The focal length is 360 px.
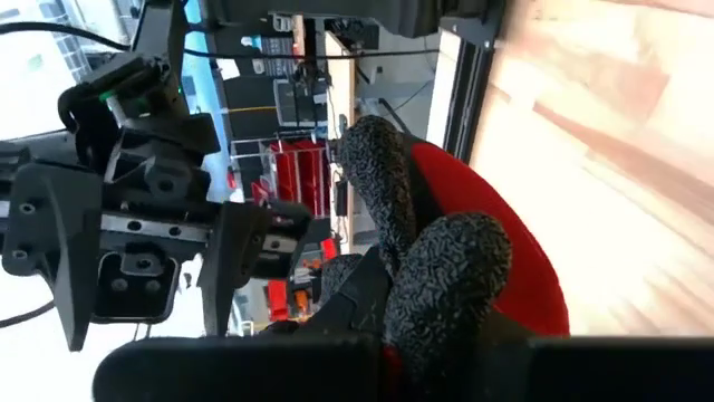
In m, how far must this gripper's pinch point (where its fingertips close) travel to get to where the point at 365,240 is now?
2.974

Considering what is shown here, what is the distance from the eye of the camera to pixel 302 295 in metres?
2.993

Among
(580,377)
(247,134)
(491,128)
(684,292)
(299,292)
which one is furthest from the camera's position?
(247,134)

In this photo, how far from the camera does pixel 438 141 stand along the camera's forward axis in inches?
30.31

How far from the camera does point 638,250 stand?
36.1 cm

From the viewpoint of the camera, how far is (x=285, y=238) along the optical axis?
0.787 ft

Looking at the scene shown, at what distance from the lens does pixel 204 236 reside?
0.705 ft

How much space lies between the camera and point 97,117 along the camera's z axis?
0.833ft

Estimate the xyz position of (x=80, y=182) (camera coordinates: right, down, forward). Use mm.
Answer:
(-127, -10, 163)

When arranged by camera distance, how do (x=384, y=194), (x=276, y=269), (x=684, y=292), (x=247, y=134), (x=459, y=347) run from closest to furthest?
(x=459, y=347) → (x=384, y=194) → (x=276, y=269) → (x=684, y=292) → (x=247, y=134)

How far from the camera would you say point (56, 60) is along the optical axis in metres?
3.440

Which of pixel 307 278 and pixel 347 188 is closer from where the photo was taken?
pixel 347 188

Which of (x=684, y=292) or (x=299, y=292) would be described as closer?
(x=684, y=292)

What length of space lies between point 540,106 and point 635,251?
210 millimetres

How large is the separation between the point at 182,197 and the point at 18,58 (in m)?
4.368

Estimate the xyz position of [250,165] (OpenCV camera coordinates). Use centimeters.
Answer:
(-165.8, -58.6, 546.8)

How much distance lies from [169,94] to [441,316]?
1.014 ft

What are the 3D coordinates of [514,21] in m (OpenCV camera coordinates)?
(0.215, -0.254, 0.497)

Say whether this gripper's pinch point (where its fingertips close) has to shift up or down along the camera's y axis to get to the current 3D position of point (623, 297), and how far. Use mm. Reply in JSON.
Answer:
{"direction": "down", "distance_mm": 81}

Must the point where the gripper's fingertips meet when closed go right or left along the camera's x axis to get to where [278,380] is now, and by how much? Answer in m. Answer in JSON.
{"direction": "left", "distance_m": 0.018}

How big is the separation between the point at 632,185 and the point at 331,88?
2.253 meters

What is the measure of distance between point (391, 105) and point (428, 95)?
85.3cm

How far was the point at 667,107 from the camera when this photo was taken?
31.8 centimetres

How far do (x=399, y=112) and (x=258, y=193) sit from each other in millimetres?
3093

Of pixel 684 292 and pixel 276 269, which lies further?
pixel 684 292

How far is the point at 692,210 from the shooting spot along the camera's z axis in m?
0.309

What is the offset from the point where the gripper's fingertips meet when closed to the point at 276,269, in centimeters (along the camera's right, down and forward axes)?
(-6.7, 2.5, 13.6)
